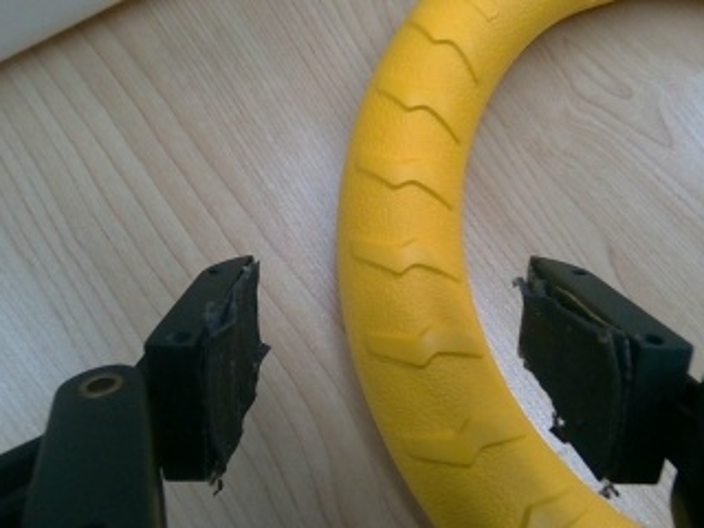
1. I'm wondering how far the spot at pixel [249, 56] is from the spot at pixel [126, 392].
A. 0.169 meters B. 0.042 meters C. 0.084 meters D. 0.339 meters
A
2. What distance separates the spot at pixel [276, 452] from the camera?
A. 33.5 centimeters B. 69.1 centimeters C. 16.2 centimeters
C
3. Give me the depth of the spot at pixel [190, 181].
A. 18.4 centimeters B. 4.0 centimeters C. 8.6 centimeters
A
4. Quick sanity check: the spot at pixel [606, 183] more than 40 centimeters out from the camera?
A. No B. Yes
A
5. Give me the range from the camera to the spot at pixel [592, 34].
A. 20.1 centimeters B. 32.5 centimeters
A
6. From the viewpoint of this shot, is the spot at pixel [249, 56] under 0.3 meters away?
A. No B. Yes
B
